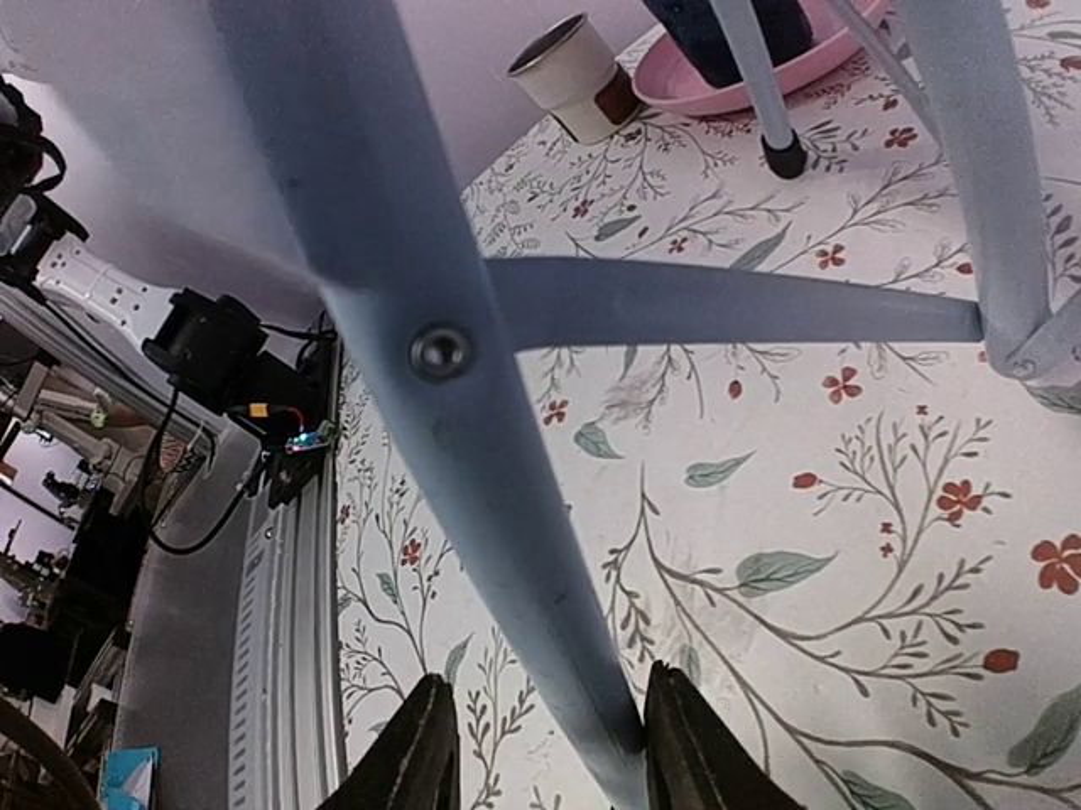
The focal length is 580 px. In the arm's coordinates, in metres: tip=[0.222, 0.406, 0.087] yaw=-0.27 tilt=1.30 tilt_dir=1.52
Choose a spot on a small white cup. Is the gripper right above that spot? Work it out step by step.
Small white cup: at (568, 71)
Spot straight below the gripper: (726, 738)
Offset right in the picture ≈ 0.025 m, ignoring height (the point only appears left of the landing spot because of the viewpoint)
Offset up in the picture ≈ 0.391 m
Picture right, in the arm's axes = (cos(yaw), sin(yaw)) = (cos(-0.27), sin(-0.27)) = (0.964, -0.267)
Picture up, in the arm's axes = (-sin(yaw), cos(yaw)) = (0.267, 0.964)
Move = offset right × picture right + offset up × picture up = 0.025 × (0.964, -0.267) + 0.391 × (0.267, 0.964) = (0.128, 0.370) m
Target = tip + move = (0.222, 0.406) + (0.128, 0.370) = (0.350, 0.776) m
Distance to move = √(0.128² + 0.370²) = 0.392 m
Lined up (within 0.02 m)? 0.392 ≥ 0.02, so no
